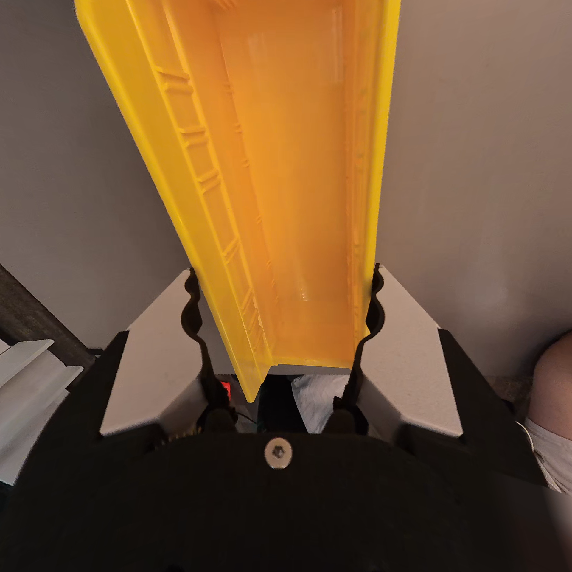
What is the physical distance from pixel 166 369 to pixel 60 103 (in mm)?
359

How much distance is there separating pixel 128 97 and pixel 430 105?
0.243 m

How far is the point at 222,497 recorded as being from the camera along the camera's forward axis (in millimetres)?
44

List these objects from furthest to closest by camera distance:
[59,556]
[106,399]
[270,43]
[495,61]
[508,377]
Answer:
1. [508,377]
2. [495,61]
3. [270,43]
4. [106,399]
5. [59,556]

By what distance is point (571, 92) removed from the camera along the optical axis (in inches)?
7.80

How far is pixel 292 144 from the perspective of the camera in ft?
0.631

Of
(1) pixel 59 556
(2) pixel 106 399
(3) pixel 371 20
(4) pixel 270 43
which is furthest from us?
(4) pixel 270 43

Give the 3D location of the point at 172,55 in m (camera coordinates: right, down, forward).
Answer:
(-0.058, -0.119, 0.123)

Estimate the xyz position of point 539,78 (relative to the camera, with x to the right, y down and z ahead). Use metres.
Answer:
(0.208, -0.170, 0.197)

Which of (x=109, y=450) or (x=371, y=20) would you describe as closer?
(x=109, y=450)

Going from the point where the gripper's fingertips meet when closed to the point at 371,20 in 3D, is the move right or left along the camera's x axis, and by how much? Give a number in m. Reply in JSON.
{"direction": "right", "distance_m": 0.033}

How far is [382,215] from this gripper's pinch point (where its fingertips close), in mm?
182

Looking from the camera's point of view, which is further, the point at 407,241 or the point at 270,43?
the point at 407,241

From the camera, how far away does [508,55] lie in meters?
0.192

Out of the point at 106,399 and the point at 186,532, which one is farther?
the point at 106,399

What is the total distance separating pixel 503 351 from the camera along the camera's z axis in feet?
1.216

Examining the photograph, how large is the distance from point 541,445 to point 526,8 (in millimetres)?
510

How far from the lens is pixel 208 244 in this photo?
15.1 centimetres

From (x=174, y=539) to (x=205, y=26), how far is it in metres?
0.229

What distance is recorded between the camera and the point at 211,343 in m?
0.471

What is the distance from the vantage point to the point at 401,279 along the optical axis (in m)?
0.325

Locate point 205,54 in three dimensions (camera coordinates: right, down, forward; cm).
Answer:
(-4.9, -14.3, 14.7)

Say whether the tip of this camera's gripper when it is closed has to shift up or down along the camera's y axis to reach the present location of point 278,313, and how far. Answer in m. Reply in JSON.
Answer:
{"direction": "down", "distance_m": 0.046}

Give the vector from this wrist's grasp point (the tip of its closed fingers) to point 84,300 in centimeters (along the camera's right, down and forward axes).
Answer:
(-37.9, 4.2, 29.9)

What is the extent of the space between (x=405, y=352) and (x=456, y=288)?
30.8 cm

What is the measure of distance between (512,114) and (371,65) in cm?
21.3

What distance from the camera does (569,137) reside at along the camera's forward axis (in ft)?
0.703
